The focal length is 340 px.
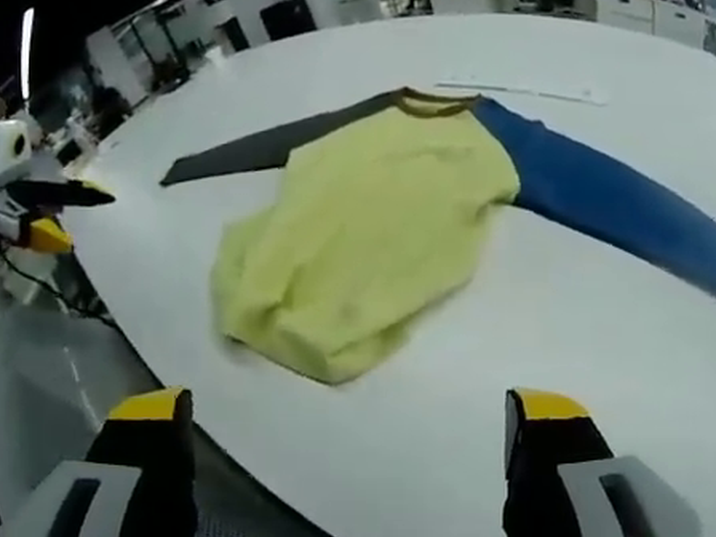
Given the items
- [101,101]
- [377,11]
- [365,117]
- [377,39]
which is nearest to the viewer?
[365,117]

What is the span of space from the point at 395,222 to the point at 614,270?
7.94 inches

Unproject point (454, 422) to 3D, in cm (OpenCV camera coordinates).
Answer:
(6.2, 10.0, 19.6)

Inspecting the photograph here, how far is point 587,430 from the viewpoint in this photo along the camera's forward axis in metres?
0.073

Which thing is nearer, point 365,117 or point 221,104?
point 365,117

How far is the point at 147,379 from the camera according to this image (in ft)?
1.007

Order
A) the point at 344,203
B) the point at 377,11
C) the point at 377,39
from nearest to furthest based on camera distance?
1. the point at 344,203
2. the point at 377,39
3. the point at 377,11

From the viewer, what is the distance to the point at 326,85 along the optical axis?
0.620 meters

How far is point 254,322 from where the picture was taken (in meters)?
0.269

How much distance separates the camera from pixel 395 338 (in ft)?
0.804

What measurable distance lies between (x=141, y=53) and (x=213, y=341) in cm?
660.2

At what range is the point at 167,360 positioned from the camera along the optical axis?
293 mm

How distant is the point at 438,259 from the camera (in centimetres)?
26.4

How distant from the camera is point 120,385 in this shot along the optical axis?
286 millimetres

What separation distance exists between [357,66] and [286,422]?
0.703m

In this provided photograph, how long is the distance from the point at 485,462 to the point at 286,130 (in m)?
0.530

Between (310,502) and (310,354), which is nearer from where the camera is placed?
(310,502)

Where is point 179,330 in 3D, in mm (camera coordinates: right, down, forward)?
(-184, 66, 314)

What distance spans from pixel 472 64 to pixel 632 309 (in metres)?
0.519

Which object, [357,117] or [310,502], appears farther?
[357,117]

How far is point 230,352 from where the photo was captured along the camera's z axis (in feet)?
0.920

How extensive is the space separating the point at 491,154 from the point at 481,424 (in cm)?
27.8

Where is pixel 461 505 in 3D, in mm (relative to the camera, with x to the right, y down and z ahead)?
(62, 144, 160)
